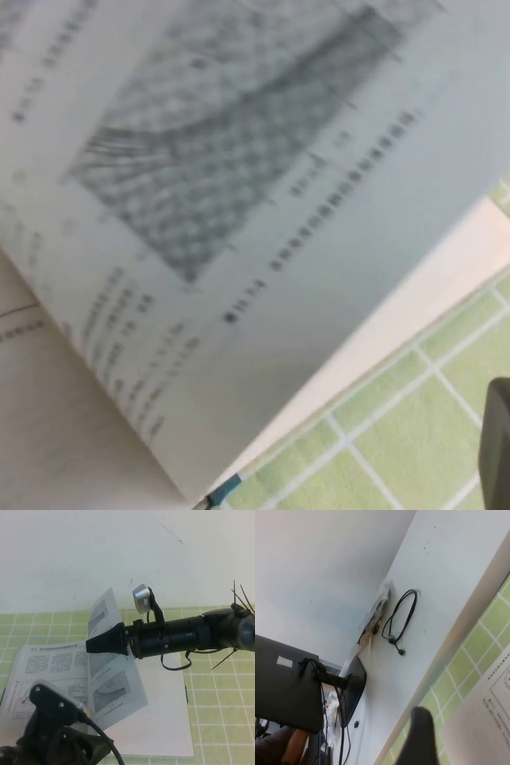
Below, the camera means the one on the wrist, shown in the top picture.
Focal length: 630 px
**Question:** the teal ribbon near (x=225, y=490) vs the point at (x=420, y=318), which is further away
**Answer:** the point at (x=420, y=318)

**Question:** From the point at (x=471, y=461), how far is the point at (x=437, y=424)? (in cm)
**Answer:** roughly 2 cm

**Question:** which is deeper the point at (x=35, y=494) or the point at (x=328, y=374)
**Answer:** the point at (x=328, y=374)

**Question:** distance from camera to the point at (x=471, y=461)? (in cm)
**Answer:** roughly 24 cm

